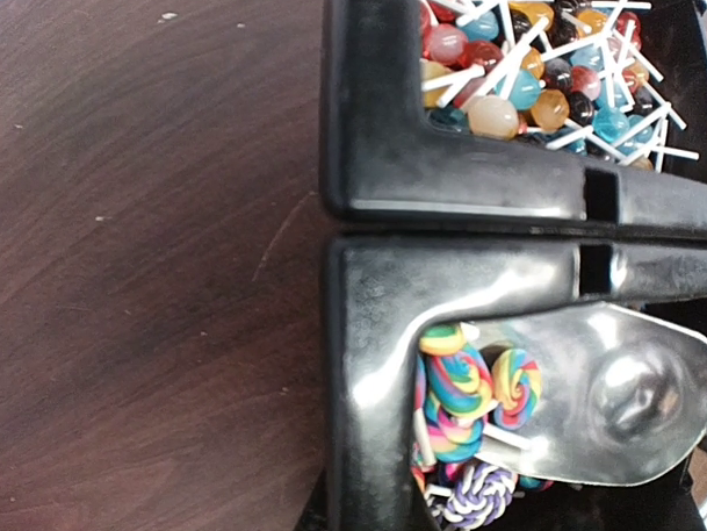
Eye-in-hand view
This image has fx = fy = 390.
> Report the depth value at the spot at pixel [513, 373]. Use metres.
Around 0.107 meters.
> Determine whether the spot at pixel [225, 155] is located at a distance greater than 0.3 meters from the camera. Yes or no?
No.
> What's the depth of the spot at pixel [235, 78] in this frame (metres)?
Around 0.205 meters.
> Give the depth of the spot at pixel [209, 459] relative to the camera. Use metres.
Around 0.178 meters.
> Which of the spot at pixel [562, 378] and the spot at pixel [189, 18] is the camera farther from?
The spot at pixel [189, 18].
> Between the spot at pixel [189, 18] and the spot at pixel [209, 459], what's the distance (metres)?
Around 0.268 meters.
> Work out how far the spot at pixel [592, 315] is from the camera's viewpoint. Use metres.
Around 0.112 meters.
